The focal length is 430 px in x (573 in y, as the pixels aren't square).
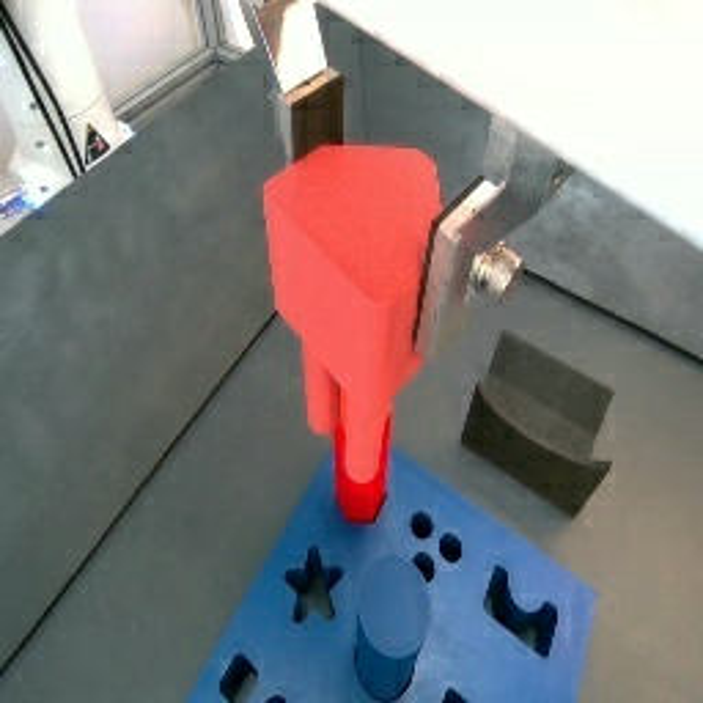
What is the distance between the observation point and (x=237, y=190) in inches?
20.16

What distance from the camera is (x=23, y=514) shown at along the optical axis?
36.1 cm

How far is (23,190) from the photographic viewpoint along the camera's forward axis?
0.54 m

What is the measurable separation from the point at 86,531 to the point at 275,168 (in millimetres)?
370

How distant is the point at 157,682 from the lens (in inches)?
13.68

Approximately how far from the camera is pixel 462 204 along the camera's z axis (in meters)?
0.11

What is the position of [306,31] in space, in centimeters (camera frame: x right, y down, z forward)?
(-1.1, -7.5, 13.2)

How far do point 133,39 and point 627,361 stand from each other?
0.95 metres

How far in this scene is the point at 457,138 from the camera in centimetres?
59.9

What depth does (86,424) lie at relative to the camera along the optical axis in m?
0.40

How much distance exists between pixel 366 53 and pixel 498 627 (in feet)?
1.98

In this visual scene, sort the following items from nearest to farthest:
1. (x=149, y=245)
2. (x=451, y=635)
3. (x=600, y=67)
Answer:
1. (x=600, y=67)
2. (x=451, y=635)
3. (x=149, y=245)

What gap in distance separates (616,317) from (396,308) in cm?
53.0

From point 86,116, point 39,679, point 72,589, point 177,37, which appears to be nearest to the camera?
point 39,679

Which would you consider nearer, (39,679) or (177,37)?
(39,679)

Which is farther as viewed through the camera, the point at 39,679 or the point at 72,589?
the point at 72,589

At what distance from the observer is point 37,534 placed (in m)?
0.37

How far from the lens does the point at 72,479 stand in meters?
0.39

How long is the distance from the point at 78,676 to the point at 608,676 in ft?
1.42

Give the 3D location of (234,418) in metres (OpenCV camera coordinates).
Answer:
(-0.118, 0.053, 0.470)

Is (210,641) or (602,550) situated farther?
(602,550)

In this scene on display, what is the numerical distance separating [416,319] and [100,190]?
1.319 ft

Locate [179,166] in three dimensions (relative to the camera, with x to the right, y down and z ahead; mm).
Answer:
(-180, -155, 470)
